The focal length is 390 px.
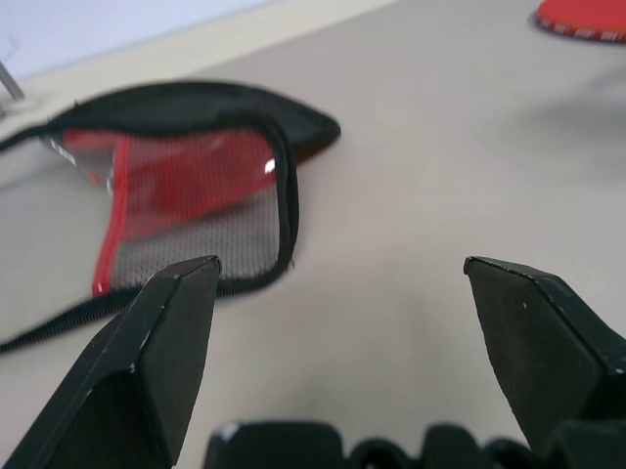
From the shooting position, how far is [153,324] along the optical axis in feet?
0.210

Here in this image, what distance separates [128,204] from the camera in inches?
10.01

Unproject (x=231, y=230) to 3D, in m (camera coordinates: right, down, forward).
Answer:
(-0.048, -0.005, 0.234)

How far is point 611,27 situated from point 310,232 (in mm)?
376

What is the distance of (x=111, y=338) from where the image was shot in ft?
0.204

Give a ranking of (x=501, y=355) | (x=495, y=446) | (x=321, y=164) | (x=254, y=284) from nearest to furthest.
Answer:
(x=495, y=446)
(x=501, y=355)
(x=254, y=284)
(x=321, y=164)

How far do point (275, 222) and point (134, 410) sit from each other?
0.177 meters

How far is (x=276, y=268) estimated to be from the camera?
0.684 feet

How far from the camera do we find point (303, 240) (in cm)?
22.0

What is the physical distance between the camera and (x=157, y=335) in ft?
0.208

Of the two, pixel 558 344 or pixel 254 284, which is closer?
pixel 558 344

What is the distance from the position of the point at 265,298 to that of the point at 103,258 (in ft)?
0.358

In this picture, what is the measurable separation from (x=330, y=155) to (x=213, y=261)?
19.3cm

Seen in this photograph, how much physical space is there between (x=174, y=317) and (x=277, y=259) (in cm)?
14.3

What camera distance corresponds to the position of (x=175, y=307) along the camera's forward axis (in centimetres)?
7.1

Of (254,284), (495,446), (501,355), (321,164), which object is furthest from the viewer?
(321,164)

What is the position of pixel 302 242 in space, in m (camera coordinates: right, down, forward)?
(-0.005, 0.003, 0.219)

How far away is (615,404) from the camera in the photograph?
0.059 metres

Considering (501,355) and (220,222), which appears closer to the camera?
(501,355)

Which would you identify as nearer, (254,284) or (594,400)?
(594,400)

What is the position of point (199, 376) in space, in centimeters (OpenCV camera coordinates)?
(-2.4, 3.0, 8.4)

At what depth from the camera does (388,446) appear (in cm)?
6.0

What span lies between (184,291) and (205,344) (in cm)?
2.1
